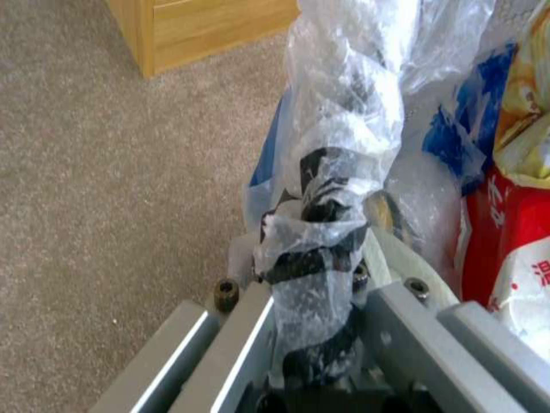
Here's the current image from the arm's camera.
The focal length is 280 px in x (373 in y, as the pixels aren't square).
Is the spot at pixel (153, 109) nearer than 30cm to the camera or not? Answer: no
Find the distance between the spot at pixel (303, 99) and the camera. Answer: 0.118m
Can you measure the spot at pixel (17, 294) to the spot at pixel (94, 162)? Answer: 0.134m
